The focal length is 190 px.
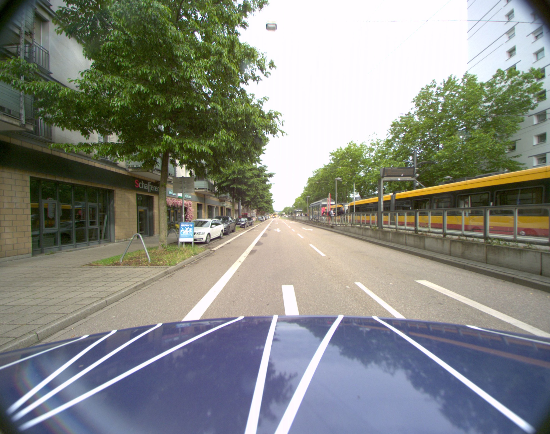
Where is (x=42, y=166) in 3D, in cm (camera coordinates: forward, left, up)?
(725, 877, 198)

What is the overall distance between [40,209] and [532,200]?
21418 millimetres

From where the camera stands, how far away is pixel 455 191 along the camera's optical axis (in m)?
12.1

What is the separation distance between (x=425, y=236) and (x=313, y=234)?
9562 millimetres

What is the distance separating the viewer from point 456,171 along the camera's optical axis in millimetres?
25630

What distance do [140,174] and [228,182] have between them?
9.76 meters

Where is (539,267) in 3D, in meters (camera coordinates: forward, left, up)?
(3.86, -5.26, -0.97)

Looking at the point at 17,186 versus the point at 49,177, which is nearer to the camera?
the point at 17,186

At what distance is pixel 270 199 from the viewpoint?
165 ft

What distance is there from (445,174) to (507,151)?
22.3 feet

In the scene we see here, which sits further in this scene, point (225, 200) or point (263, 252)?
point (225, 200)

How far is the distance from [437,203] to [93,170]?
20586 mm

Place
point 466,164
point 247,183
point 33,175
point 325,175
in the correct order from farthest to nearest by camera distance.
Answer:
1. point 325,175
2. point 466,164
3. point 247,183
4. point 33,175

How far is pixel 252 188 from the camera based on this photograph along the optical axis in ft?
70.4

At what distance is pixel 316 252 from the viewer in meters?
8.64

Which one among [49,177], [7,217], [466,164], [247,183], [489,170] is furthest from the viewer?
[489,170]

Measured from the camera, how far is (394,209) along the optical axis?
60.7ft

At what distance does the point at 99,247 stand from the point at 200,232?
194 inches

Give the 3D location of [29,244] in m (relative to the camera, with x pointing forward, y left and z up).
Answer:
(7.01, 8.94, -0.93)

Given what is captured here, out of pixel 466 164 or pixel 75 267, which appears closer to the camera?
pixel 75 267

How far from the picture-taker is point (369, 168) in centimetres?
4688

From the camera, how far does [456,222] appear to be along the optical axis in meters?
12.0

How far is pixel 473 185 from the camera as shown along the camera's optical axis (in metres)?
11.0
